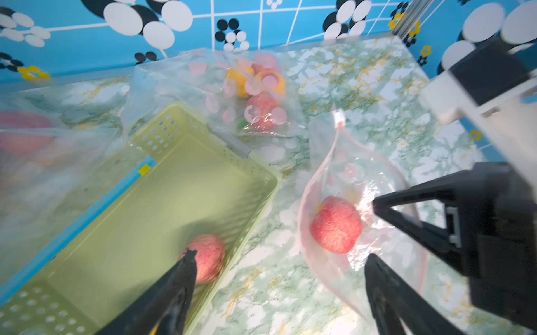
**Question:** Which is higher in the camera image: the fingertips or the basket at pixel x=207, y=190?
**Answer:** The basket at pixel x=207, y=190.

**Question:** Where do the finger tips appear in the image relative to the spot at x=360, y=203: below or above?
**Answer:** Below.

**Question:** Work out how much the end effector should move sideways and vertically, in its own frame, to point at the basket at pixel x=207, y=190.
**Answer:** Left by 125 millimeters, then down by 114 millimeters.

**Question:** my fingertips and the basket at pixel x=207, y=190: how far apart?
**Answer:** About 274 millimeters.

